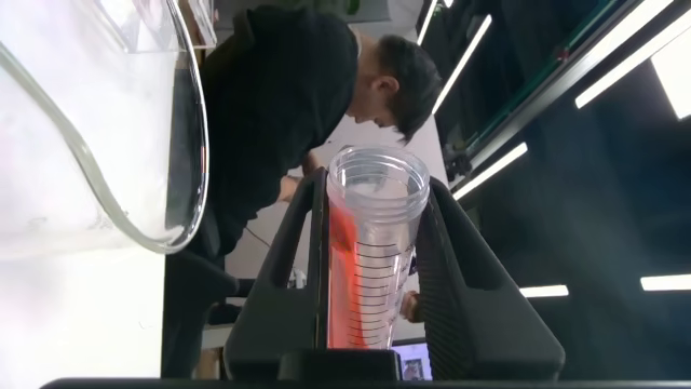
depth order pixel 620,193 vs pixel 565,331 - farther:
pixel 565,331
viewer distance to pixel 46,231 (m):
0.19
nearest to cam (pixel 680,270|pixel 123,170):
pixel 123,170
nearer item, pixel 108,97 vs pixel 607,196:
pixel 108,97
